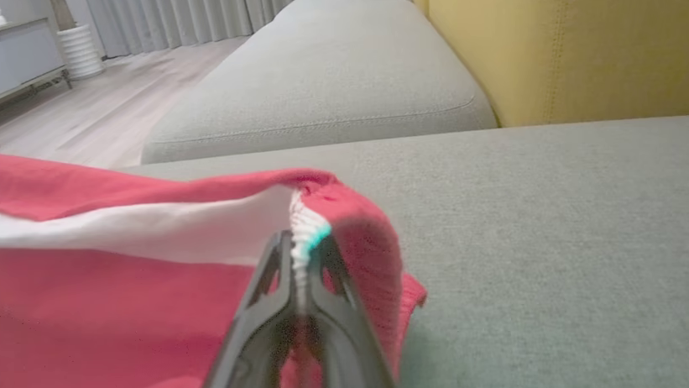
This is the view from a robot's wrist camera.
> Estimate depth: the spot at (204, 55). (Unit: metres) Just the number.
3.095
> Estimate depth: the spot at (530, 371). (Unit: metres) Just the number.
0.179
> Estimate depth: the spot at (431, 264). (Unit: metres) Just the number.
0.237
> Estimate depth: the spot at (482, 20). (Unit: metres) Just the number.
0.709
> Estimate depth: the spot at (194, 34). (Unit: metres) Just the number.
3.686
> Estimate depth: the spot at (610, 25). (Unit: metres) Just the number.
0.465
